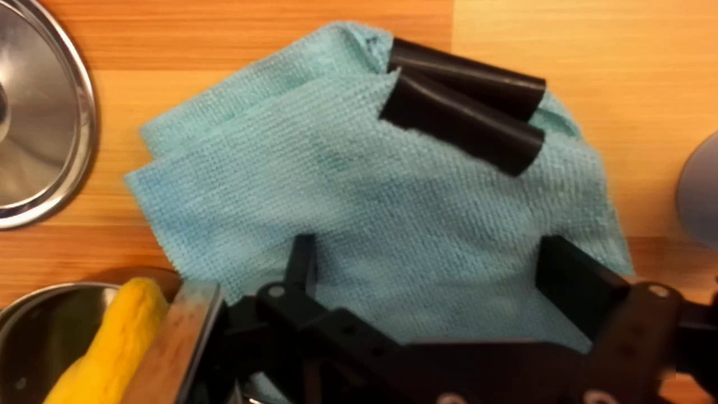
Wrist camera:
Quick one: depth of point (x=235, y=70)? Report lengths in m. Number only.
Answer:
0.170
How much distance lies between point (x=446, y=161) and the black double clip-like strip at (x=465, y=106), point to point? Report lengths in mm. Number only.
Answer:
20
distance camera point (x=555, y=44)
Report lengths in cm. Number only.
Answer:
16.1
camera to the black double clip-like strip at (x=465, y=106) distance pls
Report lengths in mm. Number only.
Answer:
141
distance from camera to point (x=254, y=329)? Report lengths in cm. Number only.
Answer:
11.1
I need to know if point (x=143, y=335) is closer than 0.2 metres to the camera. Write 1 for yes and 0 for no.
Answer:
1
